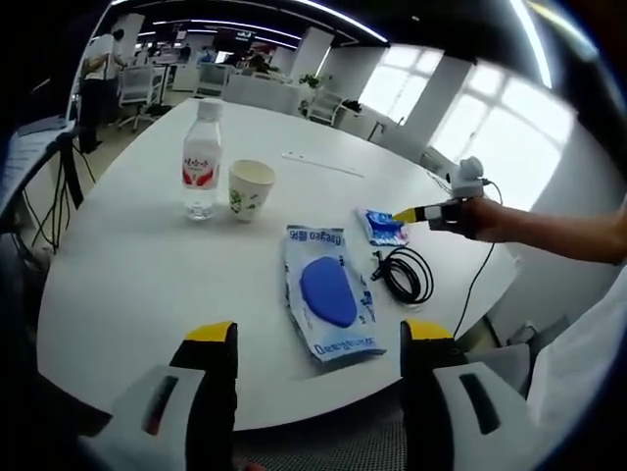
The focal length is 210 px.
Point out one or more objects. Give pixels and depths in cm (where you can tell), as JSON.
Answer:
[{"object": "coiled black cable", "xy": [407, 273]}, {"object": "white table", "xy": [147, 265], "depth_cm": 19.2}, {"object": "water bottle", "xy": [201, 161]}, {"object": "clear pouch", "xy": [332, 292]}, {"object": "paper cup", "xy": [250, 188], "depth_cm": 27.1}]

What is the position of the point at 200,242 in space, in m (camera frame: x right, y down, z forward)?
(-0.167, 0.012, 0.254)

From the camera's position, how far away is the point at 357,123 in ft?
10.376

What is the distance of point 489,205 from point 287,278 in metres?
0.343

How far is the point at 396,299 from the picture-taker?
32.7cm

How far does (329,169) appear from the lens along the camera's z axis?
2.001 ft

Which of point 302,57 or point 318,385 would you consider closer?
point 318,385

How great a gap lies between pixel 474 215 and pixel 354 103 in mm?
3611

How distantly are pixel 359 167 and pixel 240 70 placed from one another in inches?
97.84

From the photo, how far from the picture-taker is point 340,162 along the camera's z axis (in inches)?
27.47

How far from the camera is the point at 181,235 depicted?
0.247 m

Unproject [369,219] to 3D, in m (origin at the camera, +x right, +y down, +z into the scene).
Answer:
(0.106, -0.032, 0.432)

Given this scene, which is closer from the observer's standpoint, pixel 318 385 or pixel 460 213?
pixel 318 385

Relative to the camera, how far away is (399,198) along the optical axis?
0.684 m

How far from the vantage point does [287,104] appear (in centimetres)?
106.4

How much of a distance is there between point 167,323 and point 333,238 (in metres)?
0.275

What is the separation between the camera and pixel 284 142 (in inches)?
25.05

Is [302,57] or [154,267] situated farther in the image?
[302,57]
